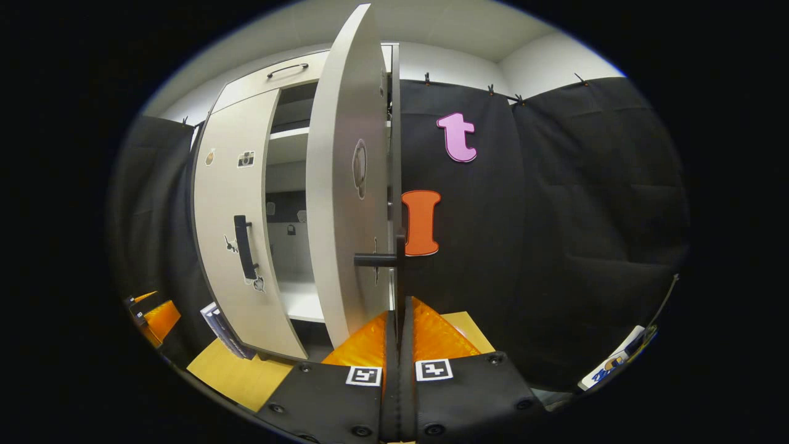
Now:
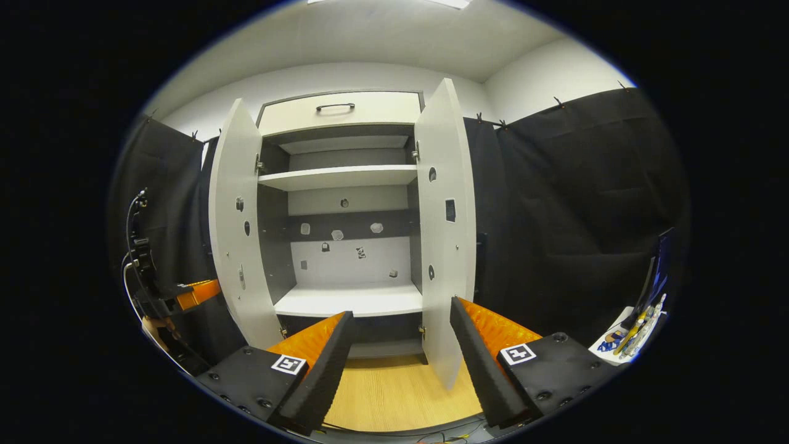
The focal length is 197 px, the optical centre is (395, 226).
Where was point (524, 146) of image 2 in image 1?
[545, 124]
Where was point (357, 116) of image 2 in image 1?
[307, 75]
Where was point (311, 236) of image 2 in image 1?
[276, 217]
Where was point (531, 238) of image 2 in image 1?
[548, 234]
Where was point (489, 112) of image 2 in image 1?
[503, 87]
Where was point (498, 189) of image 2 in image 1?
[514, 172]
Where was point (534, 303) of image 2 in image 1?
[542, 311]
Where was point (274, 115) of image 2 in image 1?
[230, 89]
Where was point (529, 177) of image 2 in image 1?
[551, 160]
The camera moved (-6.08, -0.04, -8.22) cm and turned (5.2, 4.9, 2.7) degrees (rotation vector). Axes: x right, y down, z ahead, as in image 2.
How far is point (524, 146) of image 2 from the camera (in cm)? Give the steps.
Same point in image 1: (545, 124)
Lens distortion: too large to triangulate
Depth by eye ≈ 46.4 cm
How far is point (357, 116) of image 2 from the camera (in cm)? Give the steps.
Same point in image 1: (307, 75)
Lens distortion: too large to triangulate
Depth by eye ≈ 22.0 cm
